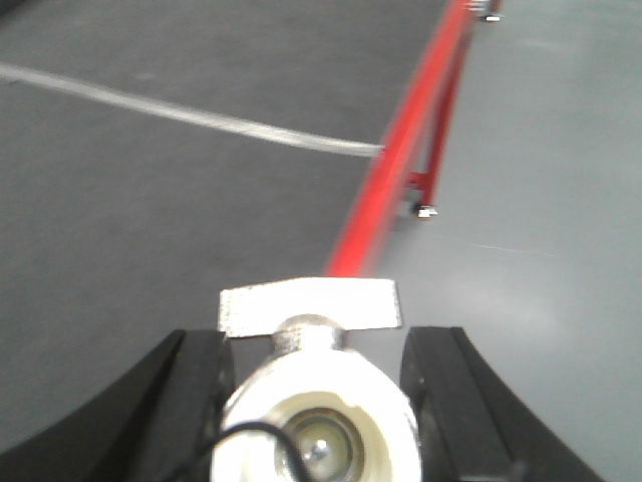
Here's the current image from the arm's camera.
Q1. Find which of the red-framed table at pixel x=396, y=182 and the spot at x=59, y=409 lies farther from the camera.
A1. the red-framed table at pixel x=396, y=182

Q2. Depth estimate for the valve at pixel x=315, y=428, please.
A2. 112 millimetres

Q3. Is distance camera to the spot at x=77, y=252 smaller than 370 millimetres?
A3. no

Q4. Give me the depth of the spot at x=465, y=247.
A4. 1880 millimetres

Q5. How much distance separates the camera from the spot at x=510, y=43?
A5. 2641 millimetres

Q6. How far into the scene is the spot at x=208, y=132, counting from the camera?
A6. 735 millimetres

Q7. What distance separates the spot at x=500, y=324 from the camera?
A7. 1699 millimetres

